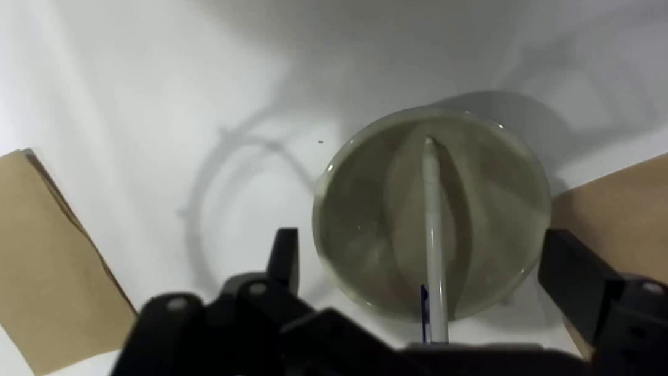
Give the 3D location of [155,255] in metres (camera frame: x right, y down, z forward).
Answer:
(-0.132, 0.050, 0.332)

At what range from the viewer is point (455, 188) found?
0.309 metres

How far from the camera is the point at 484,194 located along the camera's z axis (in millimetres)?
305

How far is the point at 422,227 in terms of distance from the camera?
0.318 m

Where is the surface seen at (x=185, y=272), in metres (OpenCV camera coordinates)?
(-0.112, 0.063, 0.337)

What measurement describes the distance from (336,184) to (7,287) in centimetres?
26.8

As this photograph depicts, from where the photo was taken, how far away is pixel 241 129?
300 millimetres

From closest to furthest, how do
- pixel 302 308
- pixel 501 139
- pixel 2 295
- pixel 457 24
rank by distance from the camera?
pixel 302 308 → pixel 501 139 → pixel 457 24 → pixel 2 295

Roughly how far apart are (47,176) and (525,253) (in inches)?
12.61

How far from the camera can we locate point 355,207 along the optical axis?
30.4 cm

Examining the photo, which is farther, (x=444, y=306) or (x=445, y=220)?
(x=445, y=220)

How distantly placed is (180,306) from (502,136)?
0.684 feet

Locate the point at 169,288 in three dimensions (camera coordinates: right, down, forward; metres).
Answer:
(-0.125, 0.076, 0.342)

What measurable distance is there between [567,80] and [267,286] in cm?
26.0

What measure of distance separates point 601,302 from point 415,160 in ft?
0.616

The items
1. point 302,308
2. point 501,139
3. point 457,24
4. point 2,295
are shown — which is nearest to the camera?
point 302,308

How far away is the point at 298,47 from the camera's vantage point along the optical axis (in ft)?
0.932

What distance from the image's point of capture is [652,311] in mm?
105

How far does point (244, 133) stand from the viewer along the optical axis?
0.987 feet

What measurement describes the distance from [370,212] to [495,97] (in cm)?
11.2

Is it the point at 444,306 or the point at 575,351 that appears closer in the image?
the point at 444,306

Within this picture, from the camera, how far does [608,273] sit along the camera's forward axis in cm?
12.7

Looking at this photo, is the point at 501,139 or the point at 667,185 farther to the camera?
the point at 667,185
